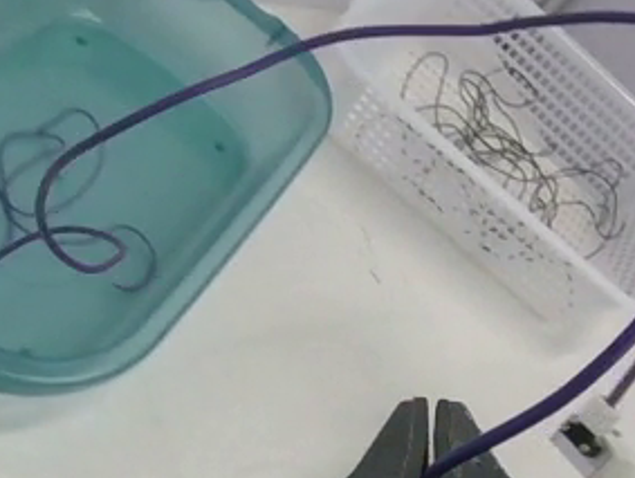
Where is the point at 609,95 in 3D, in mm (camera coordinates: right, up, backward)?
(289, 143, -857)

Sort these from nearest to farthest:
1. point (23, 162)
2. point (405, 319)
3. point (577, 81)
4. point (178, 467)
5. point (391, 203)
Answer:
point (178, 467) < point (23, 162) < point (405, 319) < point (391, 203) < point (577, 81)

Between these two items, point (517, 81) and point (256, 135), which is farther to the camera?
point (517, 81)

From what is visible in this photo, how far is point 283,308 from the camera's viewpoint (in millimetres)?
661

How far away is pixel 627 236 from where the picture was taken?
0.839 metres

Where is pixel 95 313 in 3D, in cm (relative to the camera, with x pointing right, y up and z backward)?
(-14.1, -4.9, -59.0)

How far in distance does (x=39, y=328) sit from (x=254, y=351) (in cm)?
14.3

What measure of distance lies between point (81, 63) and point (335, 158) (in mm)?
212

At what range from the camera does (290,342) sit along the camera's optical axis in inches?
25.49

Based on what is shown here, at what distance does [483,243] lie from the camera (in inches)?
29.19

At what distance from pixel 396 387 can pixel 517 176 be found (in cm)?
29.9

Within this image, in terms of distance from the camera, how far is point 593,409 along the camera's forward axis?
51.0cm

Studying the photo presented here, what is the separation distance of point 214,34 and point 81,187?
0.167 meters

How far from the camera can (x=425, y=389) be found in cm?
67.7

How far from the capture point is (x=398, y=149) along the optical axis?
2.366ft

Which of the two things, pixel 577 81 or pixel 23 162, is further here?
pixel 577 81

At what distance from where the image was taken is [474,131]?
86.7 cm

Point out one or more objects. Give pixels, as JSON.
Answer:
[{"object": "teal bin", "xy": [243, 180]}]
